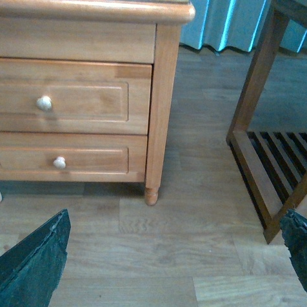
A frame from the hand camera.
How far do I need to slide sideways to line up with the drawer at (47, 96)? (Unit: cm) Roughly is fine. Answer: 19 cm to the left
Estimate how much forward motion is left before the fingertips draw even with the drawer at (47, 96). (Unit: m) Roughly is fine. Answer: 0.36 m
